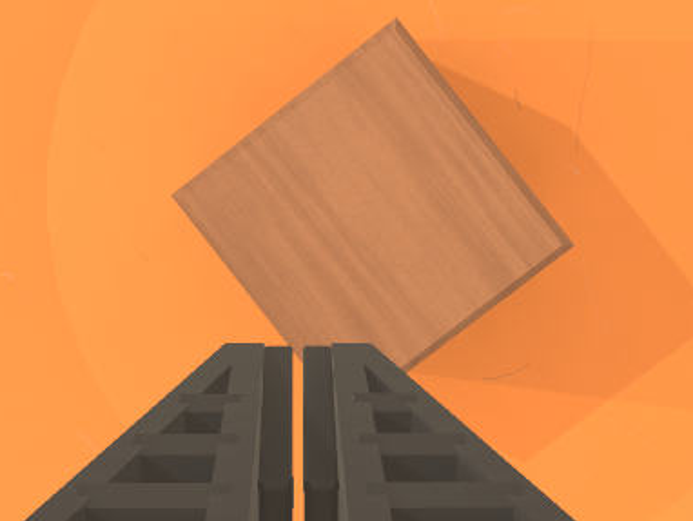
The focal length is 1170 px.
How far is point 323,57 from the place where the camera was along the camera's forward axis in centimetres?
21.2

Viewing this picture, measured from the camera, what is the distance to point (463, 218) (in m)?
0.172

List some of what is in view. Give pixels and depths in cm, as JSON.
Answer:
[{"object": "block", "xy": [372, 209], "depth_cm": 17.2}]

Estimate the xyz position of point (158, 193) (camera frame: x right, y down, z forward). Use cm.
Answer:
(-3.5, -1.2, 21.5)

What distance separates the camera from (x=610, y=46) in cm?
21.2

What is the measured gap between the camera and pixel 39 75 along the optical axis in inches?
8.31

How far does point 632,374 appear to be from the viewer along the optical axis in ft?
0.716

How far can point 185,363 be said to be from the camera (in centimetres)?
21.8

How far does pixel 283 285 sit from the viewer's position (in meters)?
0.174

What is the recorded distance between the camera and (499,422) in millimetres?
219
